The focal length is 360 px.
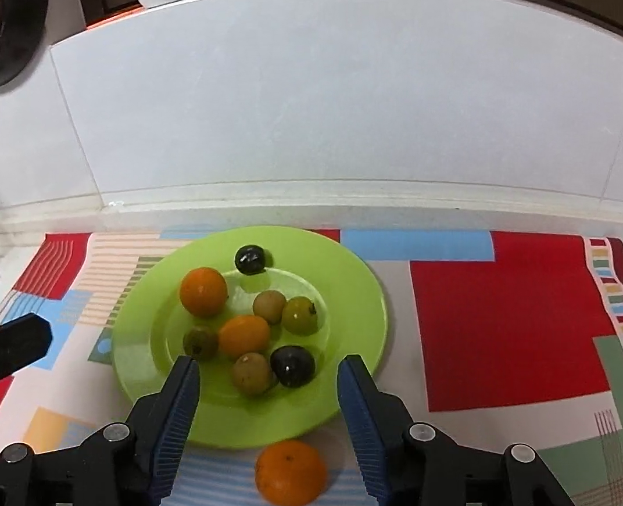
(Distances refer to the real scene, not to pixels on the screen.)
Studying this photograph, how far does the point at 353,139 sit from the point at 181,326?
22.2 centimetres

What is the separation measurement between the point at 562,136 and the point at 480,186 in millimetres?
109

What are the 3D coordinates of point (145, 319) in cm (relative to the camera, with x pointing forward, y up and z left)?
(27.4, -5.6, 13.9)

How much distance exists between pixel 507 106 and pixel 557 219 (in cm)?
13.8

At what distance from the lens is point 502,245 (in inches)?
12.92

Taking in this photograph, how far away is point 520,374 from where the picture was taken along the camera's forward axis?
0.233 m

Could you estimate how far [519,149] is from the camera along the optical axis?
0.298m

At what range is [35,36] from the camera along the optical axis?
0.729 feet

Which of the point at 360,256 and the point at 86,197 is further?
the point at 86,197

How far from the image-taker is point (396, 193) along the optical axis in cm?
34.0

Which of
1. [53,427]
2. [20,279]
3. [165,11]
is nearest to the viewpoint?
[53,427]

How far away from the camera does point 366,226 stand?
1.149 ft

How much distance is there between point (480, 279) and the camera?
30.7 cm

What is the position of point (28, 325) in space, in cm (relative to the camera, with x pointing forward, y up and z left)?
(9.8, -2.6, 10.1)

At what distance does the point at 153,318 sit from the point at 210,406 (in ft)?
0.331

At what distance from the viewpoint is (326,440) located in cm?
20.9

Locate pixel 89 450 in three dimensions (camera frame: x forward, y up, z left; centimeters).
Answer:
(5.9, -4.4, 4.8)

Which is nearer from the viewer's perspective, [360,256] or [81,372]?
[81,372]

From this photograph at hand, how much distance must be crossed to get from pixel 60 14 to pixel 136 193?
0.755ft

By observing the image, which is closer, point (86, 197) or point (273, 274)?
point (273, 274)

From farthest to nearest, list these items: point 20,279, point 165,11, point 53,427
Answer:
point 20,279 > point 165,11 > point 53,427

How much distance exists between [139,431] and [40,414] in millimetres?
243

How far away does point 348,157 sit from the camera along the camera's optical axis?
0.324 m
